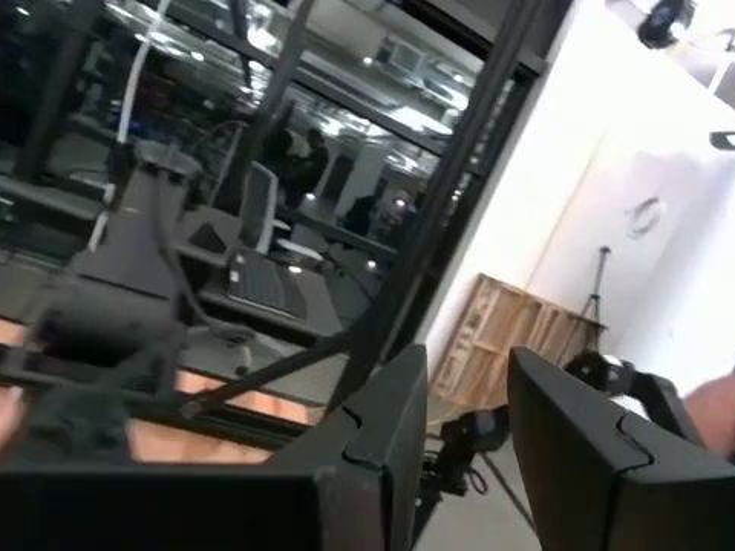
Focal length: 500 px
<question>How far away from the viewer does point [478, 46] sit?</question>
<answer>337.2 centimetres</answer>
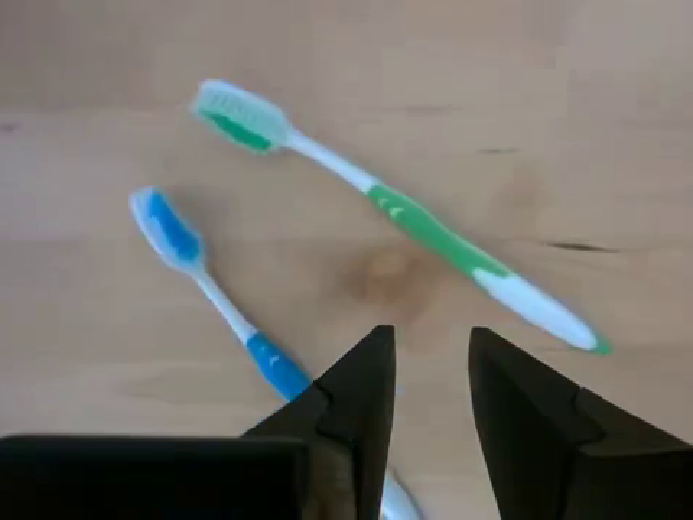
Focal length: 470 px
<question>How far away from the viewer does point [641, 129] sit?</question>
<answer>17.3 centimetres</answer>
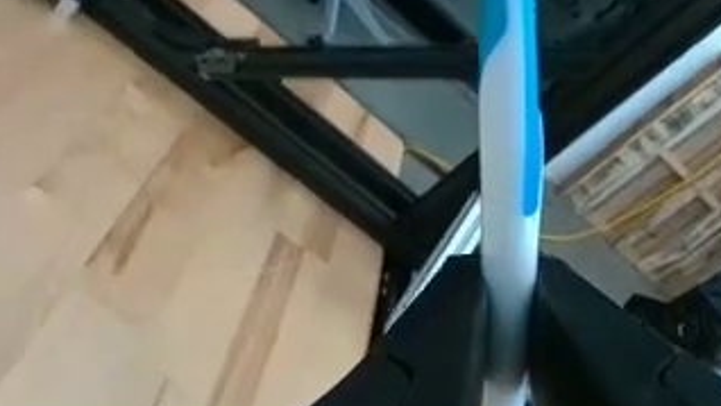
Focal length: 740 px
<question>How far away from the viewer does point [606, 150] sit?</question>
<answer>334.6 centimetres</answer>
